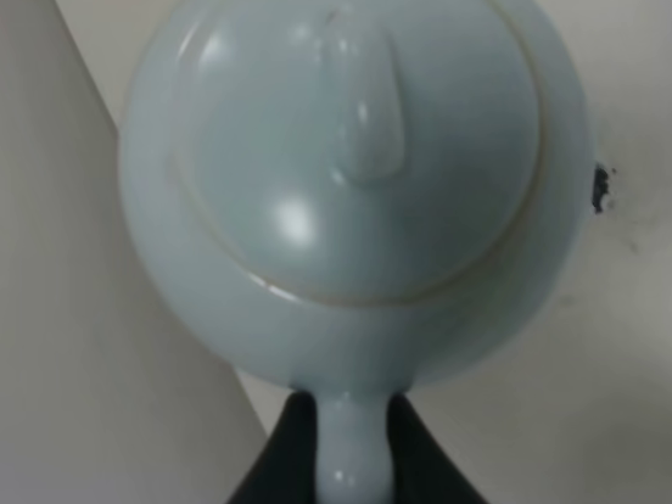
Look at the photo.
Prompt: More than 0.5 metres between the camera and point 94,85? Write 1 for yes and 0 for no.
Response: 0

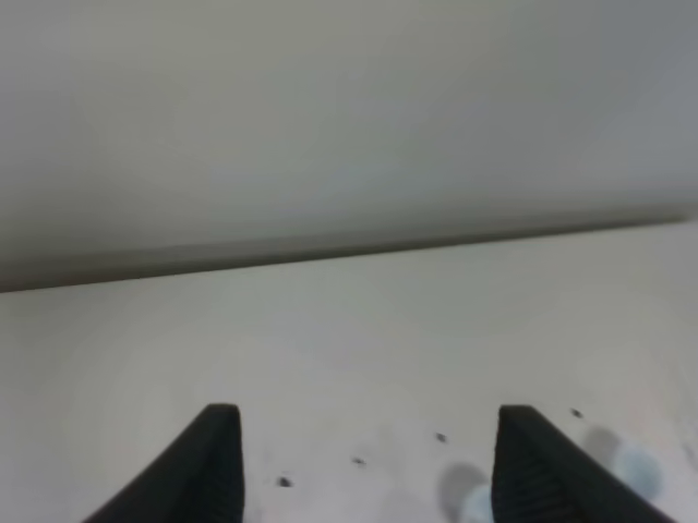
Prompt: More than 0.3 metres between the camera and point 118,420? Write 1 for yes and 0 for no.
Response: 1

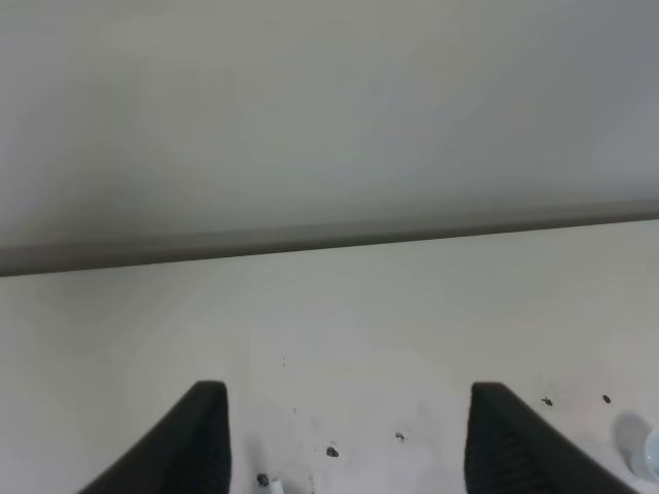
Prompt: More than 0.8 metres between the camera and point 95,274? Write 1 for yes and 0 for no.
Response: 0

